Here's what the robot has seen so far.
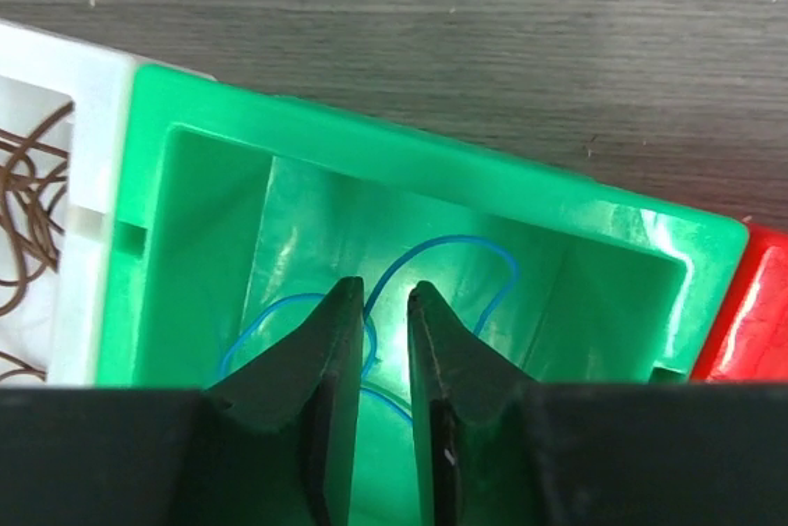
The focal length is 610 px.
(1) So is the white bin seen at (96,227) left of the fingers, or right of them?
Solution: Left
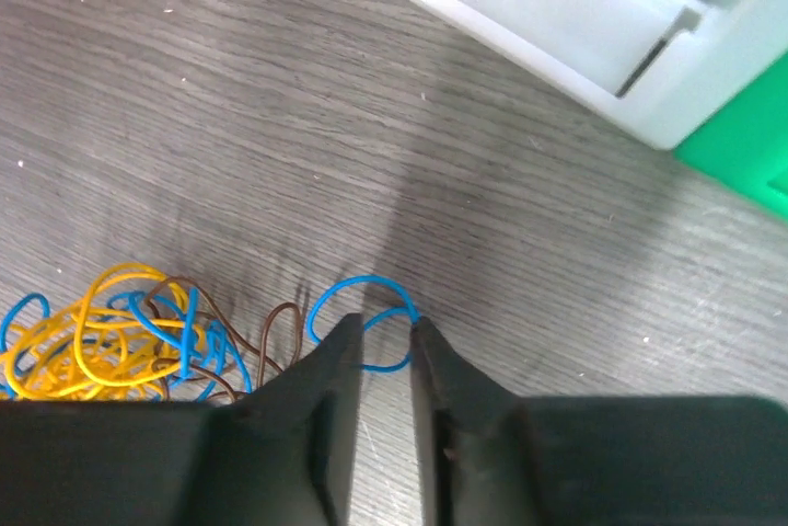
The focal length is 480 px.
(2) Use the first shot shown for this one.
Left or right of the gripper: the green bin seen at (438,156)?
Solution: Right
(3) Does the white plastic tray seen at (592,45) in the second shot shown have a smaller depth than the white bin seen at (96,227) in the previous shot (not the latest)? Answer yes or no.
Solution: Yes
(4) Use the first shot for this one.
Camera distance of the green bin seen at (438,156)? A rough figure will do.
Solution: 4 inches
